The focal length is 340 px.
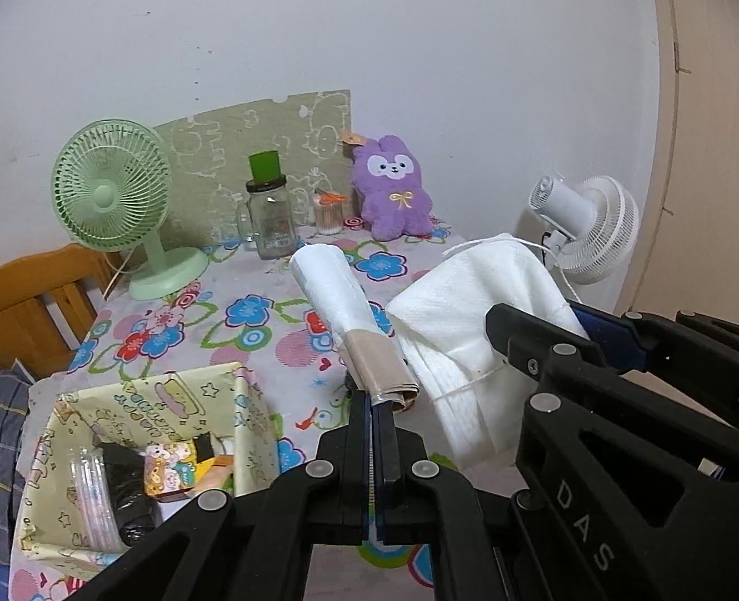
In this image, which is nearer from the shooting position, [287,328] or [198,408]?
[198,408]

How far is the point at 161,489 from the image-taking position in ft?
0.691

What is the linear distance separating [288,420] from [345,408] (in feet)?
0.186

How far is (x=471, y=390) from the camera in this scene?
0.434 ft

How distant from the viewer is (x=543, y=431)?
0.062 meters

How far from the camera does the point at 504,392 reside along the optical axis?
12.6 cm

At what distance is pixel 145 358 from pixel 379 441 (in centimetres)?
43.2

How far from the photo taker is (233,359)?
38.5 centimetres

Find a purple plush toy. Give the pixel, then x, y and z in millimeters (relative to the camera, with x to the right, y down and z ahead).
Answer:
(393, 190), at (43, -201, 603)

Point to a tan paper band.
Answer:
[378,367]

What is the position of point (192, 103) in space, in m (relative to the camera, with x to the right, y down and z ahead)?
(-0.340, -0.386, 0.516)

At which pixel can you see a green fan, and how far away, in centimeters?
(111, 196), 36.9 centimeters

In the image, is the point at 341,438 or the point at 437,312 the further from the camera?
the point at 437,312

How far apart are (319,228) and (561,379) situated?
0.632m

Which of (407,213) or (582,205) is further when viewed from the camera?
(582,205)

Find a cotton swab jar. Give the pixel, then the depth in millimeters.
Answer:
[331,213], 643 millimeters

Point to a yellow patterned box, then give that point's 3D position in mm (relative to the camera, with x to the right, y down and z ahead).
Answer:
(170, 469), at (-166, 139, 224)

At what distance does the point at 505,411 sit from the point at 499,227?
0.829 m

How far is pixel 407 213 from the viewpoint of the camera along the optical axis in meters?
0.609

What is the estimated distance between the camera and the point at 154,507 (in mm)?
209

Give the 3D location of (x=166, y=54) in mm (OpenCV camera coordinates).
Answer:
(-385, -476, 440)

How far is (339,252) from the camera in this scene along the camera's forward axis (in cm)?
16.7
